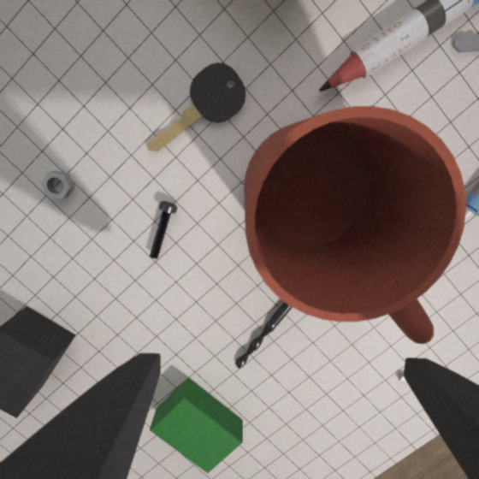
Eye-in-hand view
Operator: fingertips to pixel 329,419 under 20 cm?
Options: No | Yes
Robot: Yes
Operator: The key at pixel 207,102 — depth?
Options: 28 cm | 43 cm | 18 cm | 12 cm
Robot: 18 cm
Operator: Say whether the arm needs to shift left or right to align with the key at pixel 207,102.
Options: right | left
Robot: left
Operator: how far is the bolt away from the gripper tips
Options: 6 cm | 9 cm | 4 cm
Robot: 9 cm
